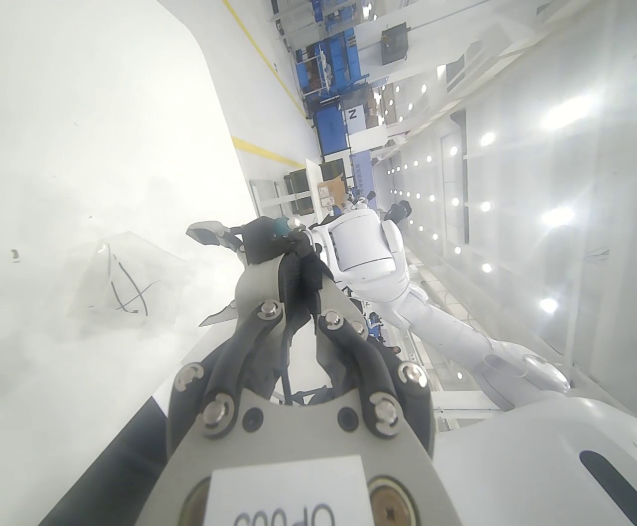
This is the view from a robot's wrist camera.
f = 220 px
Q: Give an estimate of the distance between the spot at pixel x=349, y=267 and the tray located at x=90, y=281.
A: Approx. 31 cm
Q: I wonder if the spot at pixel x=496, y=129 is further away from the camera than the tray located at x=90, y=281.
A: Yes
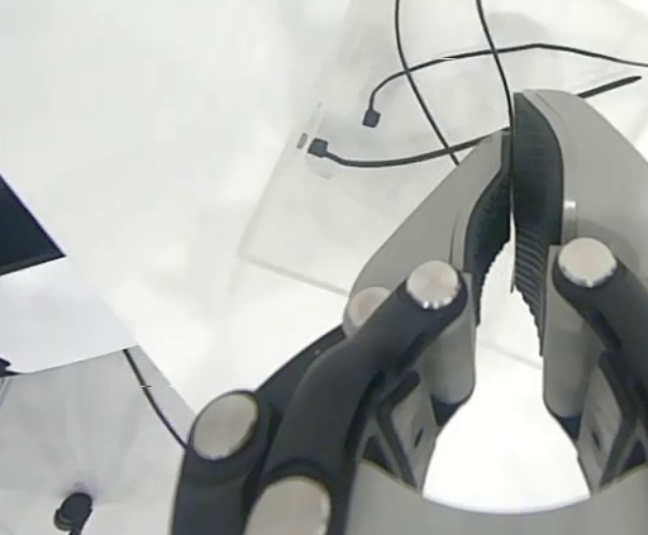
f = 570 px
Q: Give an estimate of the distance between the spot at pixel x=5, y=10 and the spot at pixel x=228, y=337.
A: Approx. 12 cm
Q: I wonder if the spot at pixel x=228, y=337 is further away from the camera than the spot at pixel x=396, y=472.
A: Yes
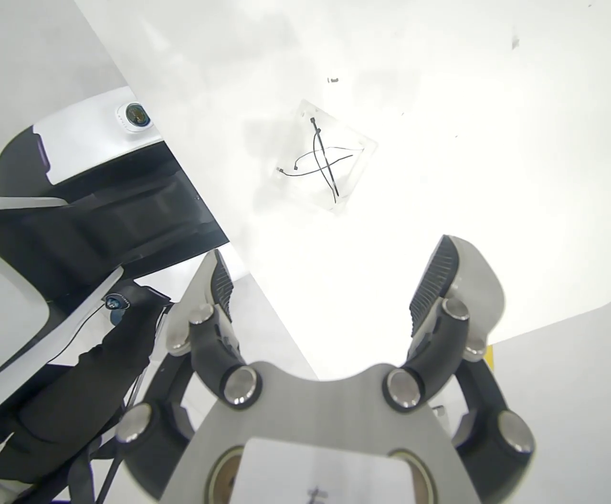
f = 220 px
Q: Give an estimate of the distance between the spot at pixel x=416, y=30 and the spot at pixel x=338, y=16.
A: Approx. 9 cm
Q: I wonder if the spot at pixel x=536, y=37 is further away from the camera than the spot at pixel x=97, y=203.
A: No
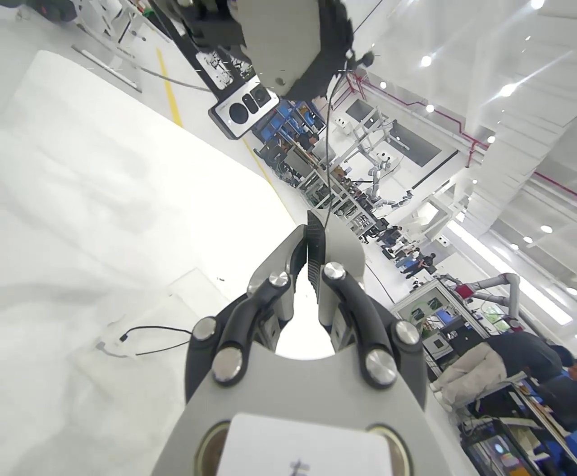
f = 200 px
Q: Give an estimate of the distance between the spot at pixel x=503, y=324 and the spot at pixel x=488, y=309.
A: Approx. 44 cm
Q: I wonder if the spot at pixel x=488, y=309 is further away from the camera than the spot at pixel x=455, y=65.
A: No
